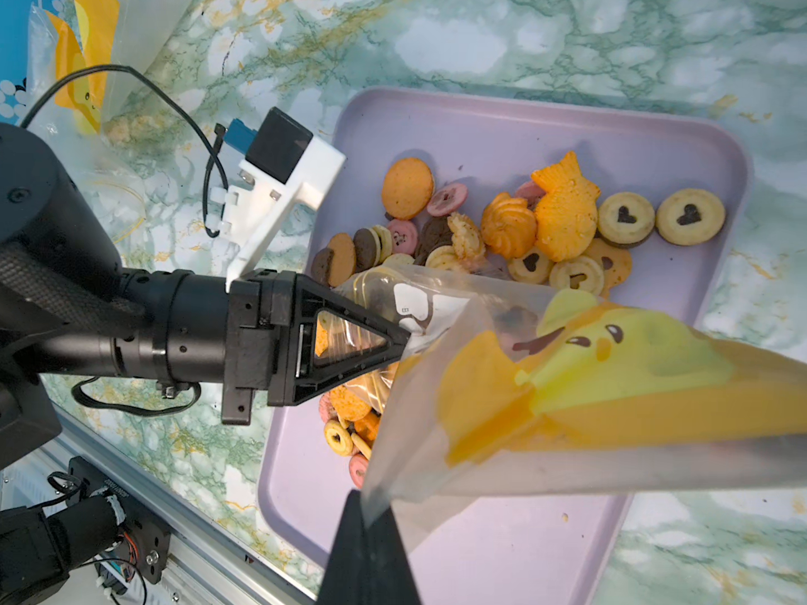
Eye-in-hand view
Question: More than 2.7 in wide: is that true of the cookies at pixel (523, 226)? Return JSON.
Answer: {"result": false}

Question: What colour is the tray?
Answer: Pale purple

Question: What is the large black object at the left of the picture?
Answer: It is a robot arm with a gripper.

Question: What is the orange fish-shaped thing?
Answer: It is a fish-shaped cracker or cookie.

